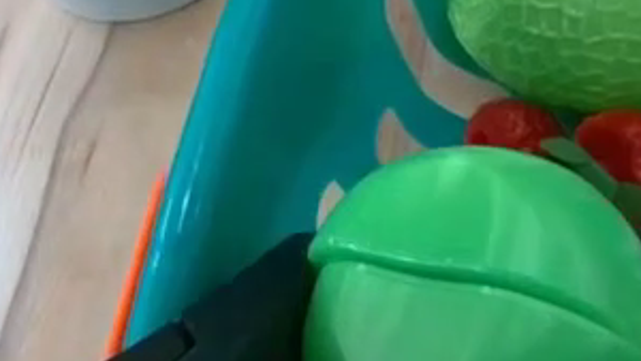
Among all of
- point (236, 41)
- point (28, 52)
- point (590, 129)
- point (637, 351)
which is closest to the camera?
point (637, 351)

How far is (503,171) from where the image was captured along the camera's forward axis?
0.282ft

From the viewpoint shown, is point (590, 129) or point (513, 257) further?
point (590, 129)

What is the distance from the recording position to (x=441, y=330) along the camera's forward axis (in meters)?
0.08

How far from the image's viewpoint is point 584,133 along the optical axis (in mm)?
178

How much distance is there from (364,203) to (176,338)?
2.9cm

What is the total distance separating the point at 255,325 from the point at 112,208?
0.17 metres

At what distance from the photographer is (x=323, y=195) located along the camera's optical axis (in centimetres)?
15.0

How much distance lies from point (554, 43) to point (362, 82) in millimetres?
53

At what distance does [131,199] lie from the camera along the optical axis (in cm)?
23.0

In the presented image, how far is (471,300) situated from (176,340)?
3.1 cm

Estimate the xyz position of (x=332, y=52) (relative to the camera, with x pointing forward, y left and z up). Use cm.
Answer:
(14.5, -0.3, 2.7)

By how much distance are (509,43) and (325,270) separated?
11.3 cm

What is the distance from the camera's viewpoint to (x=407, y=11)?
7.00 inches

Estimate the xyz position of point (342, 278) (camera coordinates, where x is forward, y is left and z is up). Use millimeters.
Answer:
(84, -3, -12)

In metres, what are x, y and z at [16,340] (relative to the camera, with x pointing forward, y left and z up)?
(0.224, 0.091, -0.048)

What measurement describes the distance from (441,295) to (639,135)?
0.12 metres

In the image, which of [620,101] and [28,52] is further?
[28,52]

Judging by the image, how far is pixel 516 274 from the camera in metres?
0.07

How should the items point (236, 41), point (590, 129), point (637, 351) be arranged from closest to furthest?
point (637, 351)
point (236, 41)
point (590, 129)

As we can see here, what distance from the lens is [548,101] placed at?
0.19 metres

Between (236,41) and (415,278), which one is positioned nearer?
(415,278)

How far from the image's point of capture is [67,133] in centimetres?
24.5
